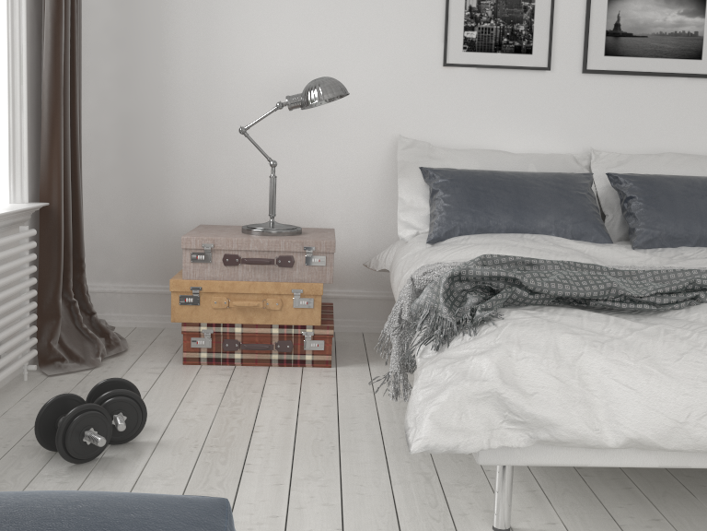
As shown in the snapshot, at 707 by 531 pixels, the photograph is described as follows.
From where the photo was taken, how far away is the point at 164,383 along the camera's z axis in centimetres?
324

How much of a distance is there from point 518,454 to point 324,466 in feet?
2.35

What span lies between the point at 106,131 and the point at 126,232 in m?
0.51

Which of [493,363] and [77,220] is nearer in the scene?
[493,363]

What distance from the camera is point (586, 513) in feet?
7.24

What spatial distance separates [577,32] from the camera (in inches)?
160

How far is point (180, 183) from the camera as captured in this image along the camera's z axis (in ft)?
13.5

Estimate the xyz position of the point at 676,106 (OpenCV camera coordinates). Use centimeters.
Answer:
(165, -81, 413)

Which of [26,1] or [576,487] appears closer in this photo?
[576,487]

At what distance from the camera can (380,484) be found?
2359 millimetres

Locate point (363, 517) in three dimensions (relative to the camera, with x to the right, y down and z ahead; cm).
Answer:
(3, 65, 215)

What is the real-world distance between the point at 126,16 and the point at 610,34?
242 centimetres

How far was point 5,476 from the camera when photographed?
7.69ft

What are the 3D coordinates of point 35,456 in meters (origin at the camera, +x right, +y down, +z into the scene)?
(-0.95, 0.57, 2.49)

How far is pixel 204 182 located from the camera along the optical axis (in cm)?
411

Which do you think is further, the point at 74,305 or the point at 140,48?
the point at 140,48

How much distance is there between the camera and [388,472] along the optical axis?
8.57ft

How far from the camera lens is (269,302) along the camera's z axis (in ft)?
11.4

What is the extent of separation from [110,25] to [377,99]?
1.36 m

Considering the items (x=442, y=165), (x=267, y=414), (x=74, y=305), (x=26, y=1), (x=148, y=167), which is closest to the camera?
(x=267, y=414)

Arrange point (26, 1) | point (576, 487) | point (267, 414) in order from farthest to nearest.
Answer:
point (26, 1)
point (267, 414)
point (576, 487)

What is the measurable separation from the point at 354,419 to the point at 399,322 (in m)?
0.45

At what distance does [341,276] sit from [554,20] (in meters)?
1.68
